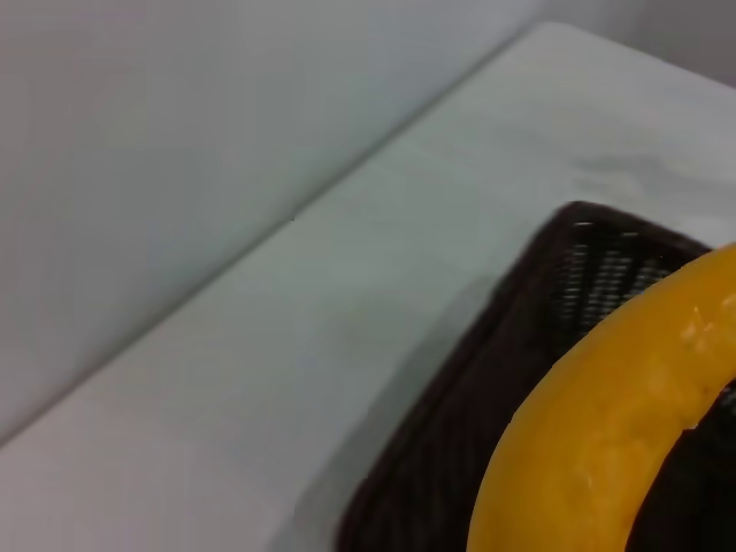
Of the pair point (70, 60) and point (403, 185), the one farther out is point (403, 185).
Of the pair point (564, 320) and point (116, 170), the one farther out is point (564, 320).
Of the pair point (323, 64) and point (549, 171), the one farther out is point (549, 171).
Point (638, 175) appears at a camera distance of 0.651 meters.
